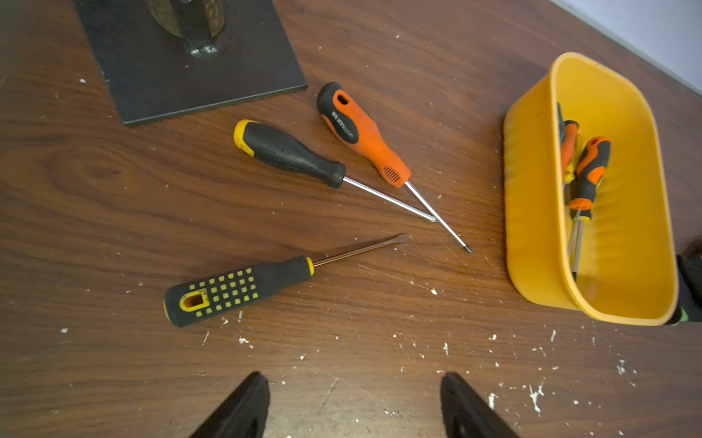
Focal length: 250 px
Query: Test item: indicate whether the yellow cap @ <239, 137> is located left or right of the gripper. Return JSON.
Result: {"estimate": "left"}
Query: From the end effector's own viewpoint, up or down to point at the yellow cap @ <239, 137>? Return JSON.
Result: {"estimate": "up"}
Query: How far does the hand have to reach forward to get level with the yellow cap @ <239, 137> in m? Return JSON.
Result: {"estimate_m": 0.132}
